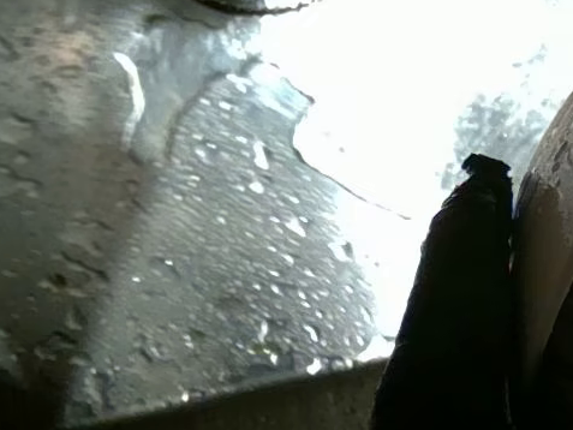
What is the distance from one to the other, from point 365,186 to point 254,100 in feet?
0.236

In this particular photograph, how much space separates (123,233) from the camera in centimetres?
43.8

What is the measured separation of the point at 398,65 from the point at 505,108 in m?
0.058

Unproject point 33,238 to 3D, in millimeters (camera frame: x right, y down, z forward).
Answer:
(-129, 13, 444)

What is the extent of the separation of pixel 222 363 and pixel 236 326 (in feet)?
0.089

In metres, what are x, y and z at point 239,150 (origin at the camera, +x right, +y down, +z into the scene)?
(-0.021, -0.032, 0.411)

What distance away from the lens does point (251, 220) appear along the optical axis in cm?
42.9

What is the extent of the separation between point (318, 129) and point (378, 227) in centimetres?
6.4

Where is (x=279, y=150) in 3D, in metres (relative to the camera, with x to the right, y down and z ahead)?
(-0.001, -0.033, 0.409)

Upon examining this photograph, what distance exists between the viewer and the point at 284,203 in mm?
423

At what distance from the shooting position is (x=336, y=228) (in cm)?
42.7

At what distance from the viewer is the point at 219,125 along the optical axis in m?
0.405

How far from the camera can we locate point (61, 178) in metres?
0.425

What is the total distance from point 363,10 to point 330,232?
12.0 cm

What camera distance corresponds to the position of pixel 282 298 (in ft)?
1.477

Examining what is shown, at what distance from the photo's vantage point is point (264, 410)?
0.465m

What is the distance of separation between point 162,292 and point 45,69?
13.2cm

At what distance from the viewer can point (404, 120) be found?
0.394 metres
